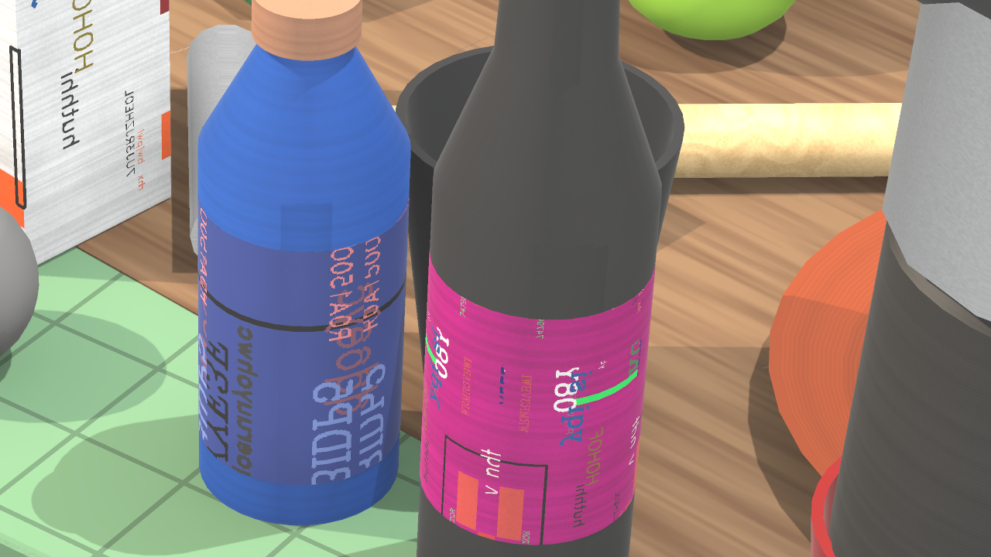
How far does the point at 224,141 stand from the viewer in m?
0.92

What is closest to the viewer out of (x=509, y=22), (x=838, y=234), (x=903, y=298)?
(x=903, y=298)

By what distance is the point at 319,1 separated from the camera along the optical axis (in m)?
0.90

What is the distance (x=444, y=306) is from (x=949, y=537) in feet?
1.32

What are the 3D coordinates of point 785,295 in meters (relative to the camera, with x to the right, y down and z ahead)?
(0.090, 0.005, 1.050)

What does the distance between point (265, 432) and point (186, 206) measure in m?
0.17

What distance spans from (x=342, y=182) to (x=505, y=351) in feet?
0.24

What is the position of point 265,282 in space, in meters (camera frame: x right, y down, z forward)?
(-0.063, 0.001, 0.929)

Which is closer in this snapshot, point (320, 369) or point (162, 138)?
point (320, 369)

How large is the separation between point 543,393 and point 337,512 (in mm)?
118

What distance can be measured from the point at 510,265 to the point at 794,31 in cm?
38.5

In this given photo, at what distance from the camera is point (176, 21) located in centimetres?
120.5

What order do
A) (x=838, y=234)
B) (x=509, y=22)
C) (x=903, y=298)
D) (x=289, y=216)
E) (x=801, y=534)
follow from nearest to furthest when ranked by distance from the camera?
(x=903, y=298) → (x=509, y=22) → (x=289, y=216) → (x=801, y=534) → (x=838, y=234)

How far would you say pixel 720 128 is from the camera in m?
1.12

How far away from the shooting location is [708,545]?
97.7 centimetres

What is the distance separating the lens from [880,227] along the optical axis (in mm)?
1086

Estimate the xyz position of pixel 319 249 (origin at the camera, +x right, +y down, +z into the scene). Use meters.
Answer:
(-0.048, -0.008, 0.921)

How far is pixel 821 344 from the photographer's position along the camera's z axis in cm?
103.6

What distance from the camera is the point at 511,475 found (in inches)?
35.36

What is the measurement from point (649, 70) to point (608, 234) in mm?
341

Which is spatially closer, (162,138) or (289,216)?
(289,216)

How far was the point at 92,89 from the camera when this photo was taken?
3.474 ft
